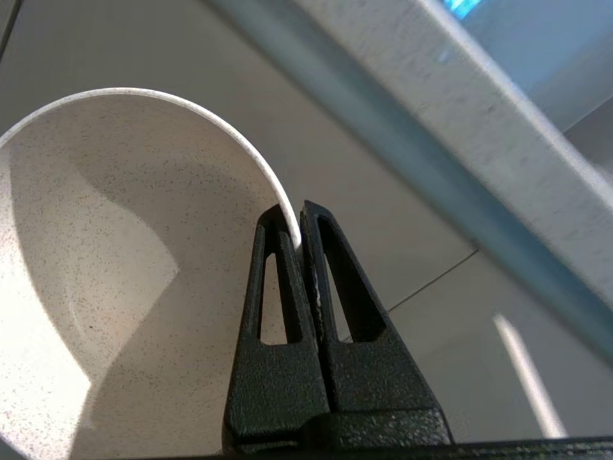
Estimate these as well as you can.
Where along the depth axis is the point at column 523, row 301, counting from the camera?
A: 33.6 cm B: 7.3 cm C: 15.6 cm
A
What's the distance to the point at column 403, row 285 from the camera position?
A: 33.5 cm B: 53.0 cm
A
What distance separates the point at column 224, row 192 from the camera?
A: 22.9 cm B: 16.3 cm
B
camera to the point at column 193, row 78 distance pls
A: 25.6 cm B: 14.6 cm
A
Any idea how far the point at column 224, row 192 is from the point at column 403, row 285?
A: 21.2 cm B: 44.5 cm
A
